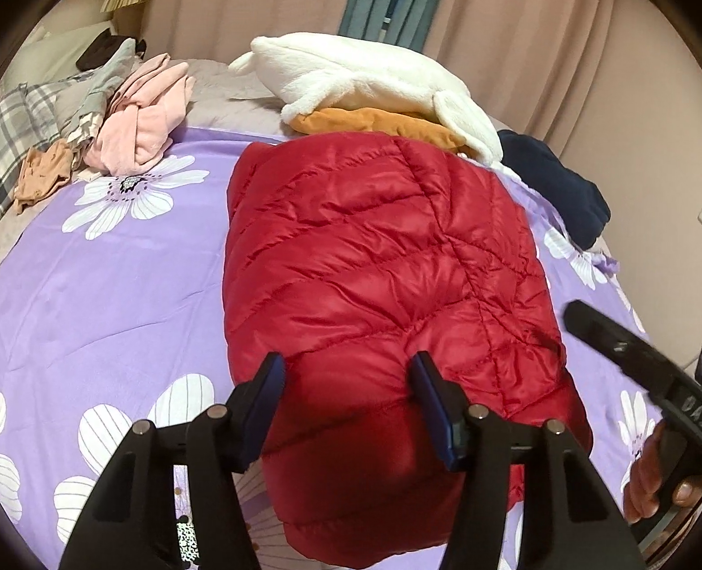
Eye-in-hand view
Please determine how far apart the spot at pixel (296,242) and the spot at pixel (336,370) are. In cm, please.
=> Just about 6.7 cm.
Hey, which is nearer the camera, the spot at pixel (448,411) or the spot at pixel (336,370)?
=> the spot at pixel (448,411)
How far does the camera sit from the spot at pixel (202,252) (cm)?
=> It's roughly 26.7 cm from the lens.
